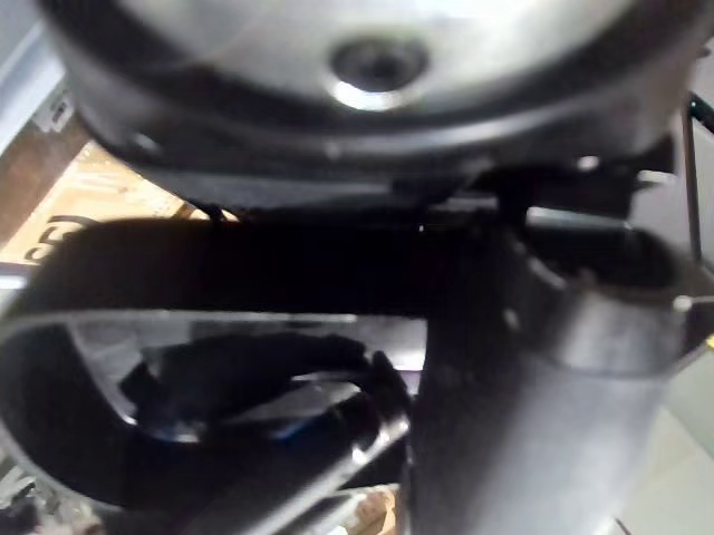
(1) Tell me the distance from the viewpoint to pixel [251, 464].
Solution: 10.5 cm.
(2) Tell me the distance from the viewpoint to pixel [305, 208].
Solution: 6.6 cm.
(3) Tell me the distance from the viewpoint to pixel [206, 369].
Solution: 9.9 cm.
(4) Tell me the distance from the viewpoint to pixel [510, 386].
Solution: 5.2 cm.
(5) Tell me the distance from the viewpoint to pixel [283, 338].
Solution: 9.8 cm.
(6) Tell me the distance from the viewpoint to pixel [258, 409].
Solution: 10.7 cm.
